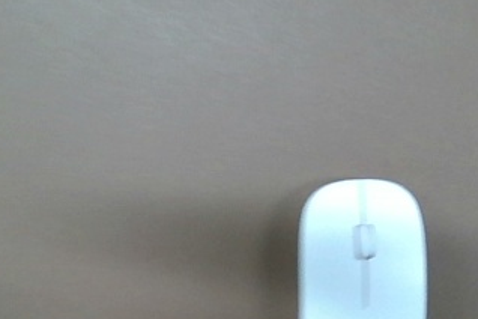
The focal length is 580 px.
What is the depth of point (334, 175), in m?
0.282
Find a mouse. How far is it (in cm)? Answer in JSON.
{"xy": [361, 240], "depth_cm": 26.9}
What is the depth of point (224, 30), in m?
0.266
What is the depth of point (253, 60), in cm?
26.9
